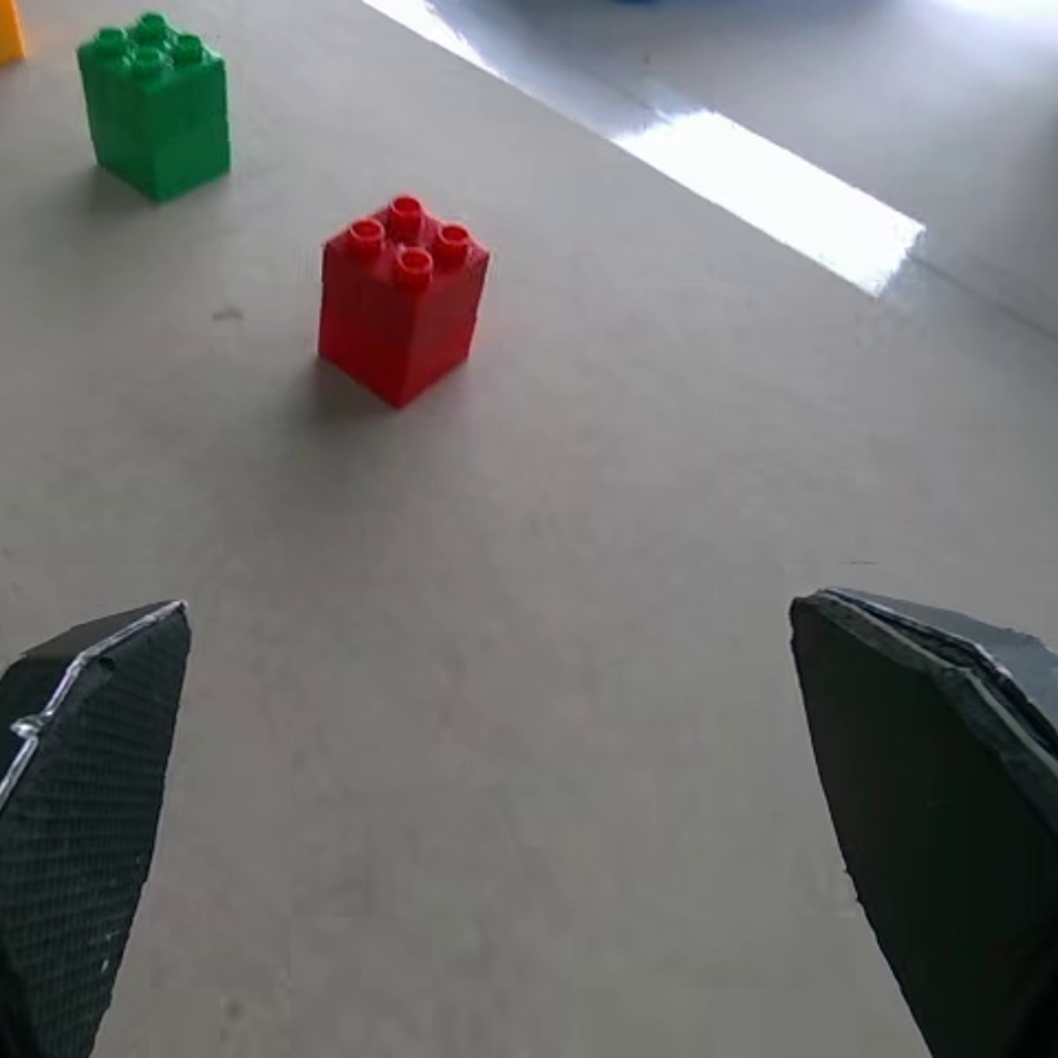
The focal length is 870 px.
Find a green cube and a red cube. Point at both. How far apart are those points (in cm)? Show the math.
Green cube: pixel (155, 82), depth ≈ 23.2 cm
Red cube: pixel (404, 274), depth ≈ 19.5 cm
Difference in the image plane ≈ 9.3 cm
Depth difference = 23.2 - 19.5 = 3.7 cm
Straight-line distance = sqrt(difference in the image plane^2 + depth difference^2) = sqrt(9.3^2 + 3.7^2) = 10.0 cm
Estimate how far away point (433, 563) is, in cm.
19.2
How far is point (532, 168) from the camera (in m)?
0.287
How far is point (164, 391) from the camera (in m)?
0.213
